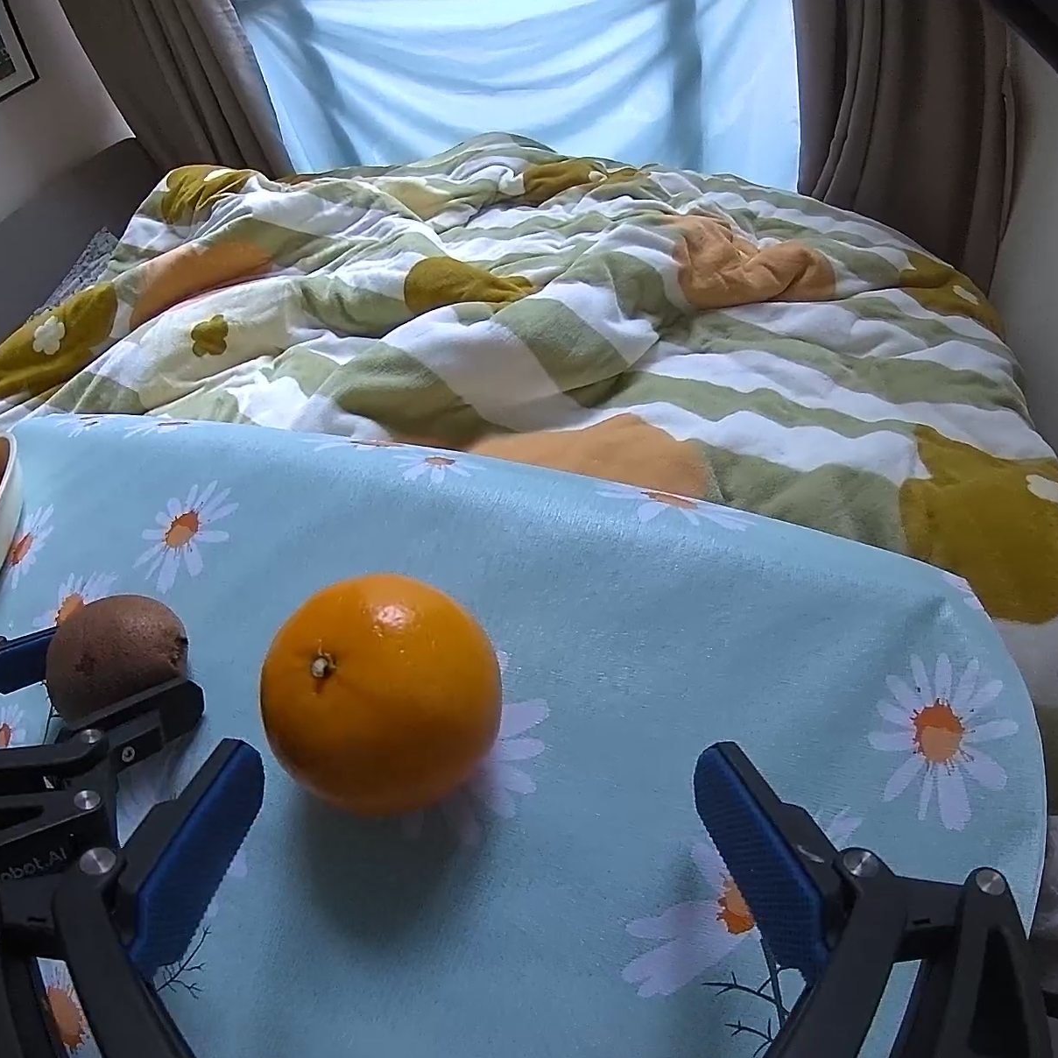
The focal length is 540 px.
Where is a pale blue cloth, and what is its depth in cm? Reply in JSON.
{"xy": [510, 962], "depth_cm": 11.3}
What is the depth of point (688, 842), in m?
0.12
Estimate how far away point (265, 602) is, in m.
0.18
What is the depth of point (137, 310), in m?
0.68
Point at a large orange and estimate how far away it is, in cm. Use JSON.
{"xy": [378, 681], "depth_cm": 10.6}
